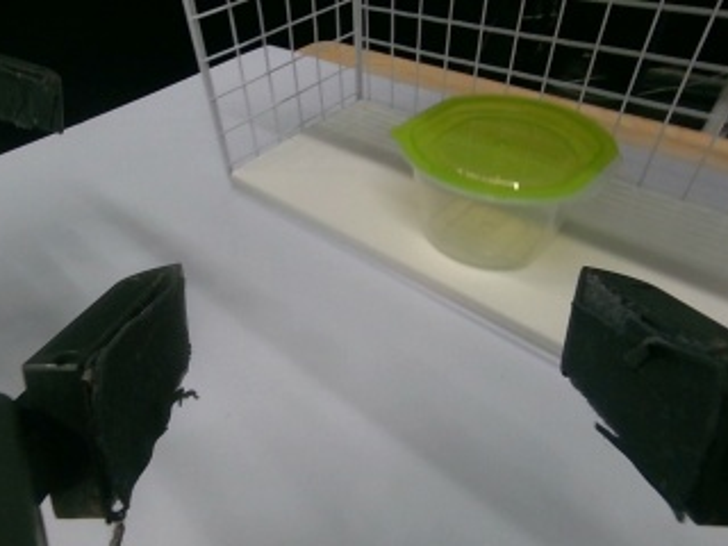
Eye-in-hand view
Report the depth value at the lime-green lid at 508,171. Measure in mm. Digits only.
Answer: 249
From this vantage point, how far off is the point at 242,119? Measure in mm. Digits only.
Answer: 457
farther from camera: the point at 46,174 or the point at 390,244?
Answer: point at 46,174
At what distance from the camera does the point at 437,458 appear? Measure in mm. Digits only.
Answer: 219
